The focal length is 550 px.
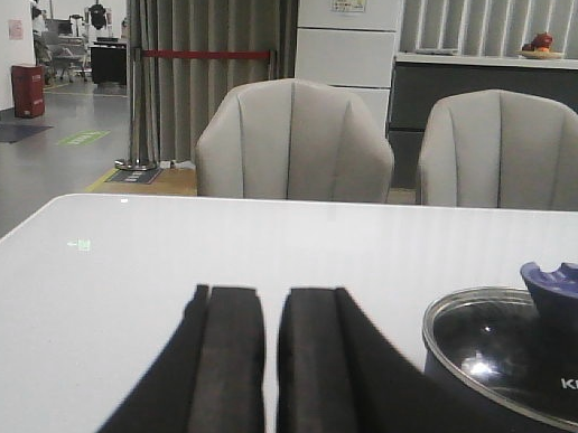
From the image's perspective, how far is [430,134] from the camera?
1340mm

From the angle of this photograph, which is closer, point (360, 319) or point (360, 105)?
point (360, 319)

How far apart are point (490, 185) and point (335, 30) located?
6.675 feet

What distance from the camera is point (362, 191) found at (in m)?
1.340

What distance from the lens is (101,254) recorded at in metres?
0.675

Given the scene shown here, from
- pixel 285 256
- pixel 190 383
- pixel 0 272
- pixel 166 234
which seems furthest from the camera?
pixel 166 234

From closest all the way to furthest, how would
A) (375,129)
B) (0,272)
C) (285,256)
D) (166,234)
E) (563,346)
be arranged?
(563,346) < (0,272) < (285,256) < (166,234) < (375,129)

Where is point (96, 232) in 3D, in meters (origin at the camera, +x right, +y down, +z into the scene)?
(-0.262, 0.021, 0.745)

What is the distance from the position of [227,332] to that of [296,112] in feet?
4.405

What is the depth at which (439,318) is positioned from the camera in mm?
399

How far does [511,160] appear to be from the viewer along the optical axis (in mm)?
1404

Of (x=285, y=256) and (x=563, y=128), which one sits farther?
(x=563, y=128)

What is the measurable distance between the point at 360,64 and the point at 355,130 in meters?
1.996

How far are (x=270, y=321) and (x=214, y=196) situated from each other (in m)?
0.791

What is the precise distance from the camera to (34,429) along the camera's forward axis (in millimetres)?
388

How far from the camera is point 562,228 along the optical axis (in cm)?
88.0

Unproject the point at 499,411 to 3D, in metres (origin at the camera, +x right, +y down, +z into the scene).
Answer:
(0.114, 0.106, 0.309)

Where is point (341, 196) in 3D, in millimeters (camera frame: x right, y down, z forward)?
(130, -51, 1375)

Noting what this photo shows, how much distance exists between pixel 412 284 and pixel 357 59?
2.750 meters

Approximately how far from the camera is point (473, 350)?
1.151 ft

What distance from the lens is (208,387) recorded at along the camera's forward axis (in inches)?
3.38

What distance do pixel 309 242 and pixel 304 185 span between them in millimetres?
659

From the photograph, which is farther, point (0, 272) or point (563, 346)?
point (0, 272)
